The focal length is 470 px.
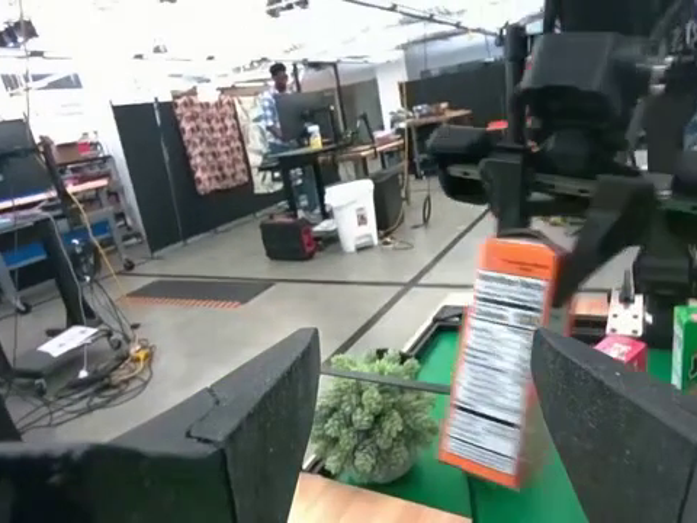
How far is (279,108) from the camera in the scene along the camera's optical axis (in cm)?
440.9

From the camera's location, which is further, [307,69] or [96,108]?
[307,69]

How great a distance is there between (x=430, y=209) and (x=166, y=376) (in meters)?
3.448

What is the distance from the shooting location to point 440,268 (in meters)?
3.583

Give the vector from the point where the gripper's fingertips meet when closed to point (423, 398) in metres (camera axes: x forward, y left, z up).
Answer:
(0.393, -0.063, -0.128)

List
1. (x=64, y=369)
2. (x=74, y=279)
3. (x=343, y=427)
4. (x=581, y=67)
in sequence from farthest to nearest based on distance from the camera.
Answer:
1. (x=74, y=279)
2. (x=64, y=369)
3. (x=343, y=427)
4. (x=581, y=67)

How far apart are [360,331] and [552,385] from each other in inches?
109.53

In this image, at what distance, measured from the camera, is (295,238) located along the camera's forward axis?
4.408 meters

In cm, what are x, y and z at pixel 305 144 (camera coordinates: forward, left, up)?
(460.7, 40.3, 112.9)

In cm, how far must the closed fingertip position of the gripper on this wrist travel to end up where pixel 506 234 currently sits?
15.6

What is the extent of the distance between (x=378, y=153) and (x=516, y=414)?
16.772 feet

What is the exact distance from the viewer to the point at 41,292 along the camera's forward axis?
4401 mm

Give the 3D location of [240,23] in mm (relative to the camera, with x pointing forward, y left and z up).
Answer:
(5514, 1231, 2729)

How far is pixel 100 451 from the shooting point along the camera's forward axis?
3.8 cm

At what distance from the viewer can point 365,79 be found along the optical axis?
18.084 feet

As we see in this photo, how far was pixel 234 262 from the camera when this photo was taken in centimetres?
475.0

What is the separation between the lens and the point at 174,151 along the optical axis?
559.3cm

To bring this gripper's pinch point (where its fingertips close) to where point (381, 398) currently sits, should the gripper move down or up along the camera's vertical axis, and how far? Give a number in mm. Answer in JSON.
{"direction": "down", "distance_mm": 118}

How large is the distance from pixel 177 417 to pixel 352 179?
516.2 centimetres

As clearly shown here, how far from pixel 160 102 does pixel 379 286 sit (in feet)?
11.916

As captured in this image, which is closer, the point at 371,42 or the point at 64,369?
the point at 64,369

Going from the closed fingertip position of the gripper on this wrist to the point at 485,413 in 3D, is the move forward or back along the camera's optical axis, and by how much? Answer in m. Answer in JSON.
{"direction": "forward", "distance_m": 0.124}

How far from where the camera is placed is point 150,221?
5452 mm

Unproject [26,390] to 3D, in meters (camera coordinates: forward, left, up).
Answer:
(2.854, 1.861, -0.748)

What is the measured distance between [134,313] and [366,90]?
3.512m

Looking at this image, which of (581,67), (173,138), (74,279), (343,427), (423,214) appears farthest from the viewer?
(173,138)
